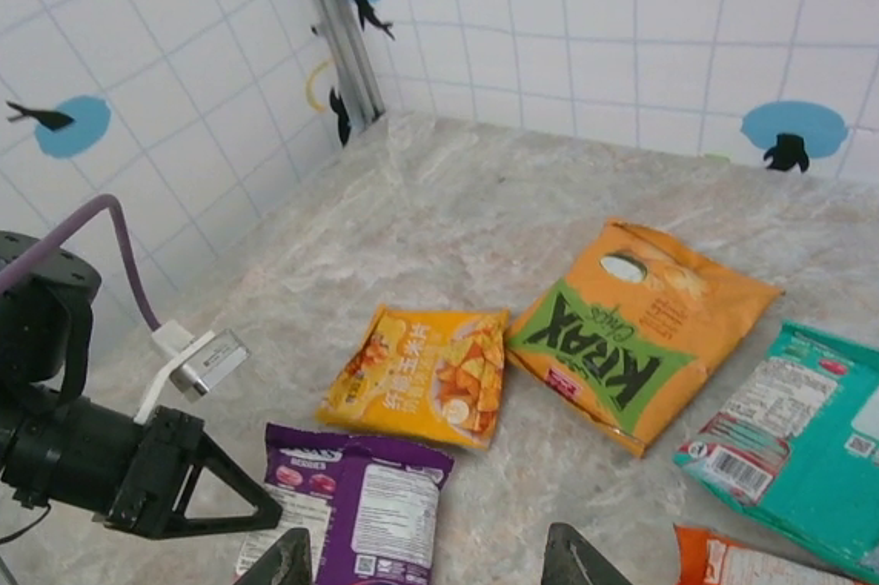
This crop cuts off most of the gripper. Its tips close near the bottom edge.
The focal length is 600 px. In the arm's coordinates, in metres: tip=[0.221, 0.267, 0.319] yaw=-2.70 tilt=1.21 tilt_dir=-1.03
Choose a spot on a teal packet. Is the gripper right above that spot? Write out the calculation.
Teal packet: at (801, 452)
Going straight down, the gripper lands: below the image
Error right in the image ≈ 0.162 m
Error up in the image ≈ 0.160 m
Image right, in the arm's axes = (cos(yaw), sin(yaw)) = (cos(-2.70), sin(-2.70)) = (-0.904, -0.427)
Image up, in the arm's axes = (-sin(yaw), cos(yaw)) = (0.427, -0.904)
Move = error right * image right + error up * image up = 0.162 * (-0.904, -0.427) + 0.160 * (0.427, -0.904) = (-0.078, -0.214) m
Goal = tip + move = (0.221, 0.267) + (-0.078, -0.214) = (0.143, 0.053) m
Distance to move = sqrt((-0.078)^2 + (-0.214)^2) = 0.228 m
Lined up (within 0.02 m)? 0.228 >= 0.02, so no
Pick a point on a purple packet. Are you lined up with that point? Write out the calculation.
Purple packet: at (381, 482)
Going straight down, the gripper lands: below the image
Error right in the image ≈ -0.105 m
Error up in the image ≈ 0.173 m
Image right, in the arm's axes = (cos(yaw), sin(yaw)) = (cos(-2.70), sin(-2.70)) = (-0.904, -0.427)
Image up, in the arm's axes = (-sin(yaw), cos(yaw)) = (0.427, -0.904)
Move = error right * image right + error up * image up = -0.105 * (-0.904, -0.427) + 0.173 * (0.427, -0.904) = (0.169, -0.112) m
Goal = tip + move = (0.221, 0.267) + (0.169, -0.112) = (0.390, 0.155) m
Distance to move = sqrt(0.169^2 + (-0.112)^2) = 0.203 m
Lined up (within 0.02 m)? 0.203 >= 0.02, so no
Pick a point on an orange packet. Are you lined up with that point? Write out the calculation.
Orange packet: at (421, 376)
Going straight down, the gripper lands: below the image
Error right in the image ≈ -0.082 m
Error up in the image ≈ 0.279 m
Image right, in the arm's axes = (cos(yaw), sin(yaw)) = (cos(-2.70), sin(-2.70)) = (-0.904, -0.427)
Image up, in the arm's axes = (-sin(yaw), cos(yaw)) = (0.427, -0.904)
Move = error right * image right + error up * image up = -0.082 * (-0.904, -0.427) + 0.279 * (0.427, -0.904) = (0.193, -0.217) m
Goal = tip + move = (0.221, 0.267) + (0.193, -0.217) = (0.414, 0.050) m
Distance to move = sqrt(0.193^2 + (-0.217)^2) = 0.290 m
Lined up (within 0.02 m)? 0.290 >= 0.02, so no
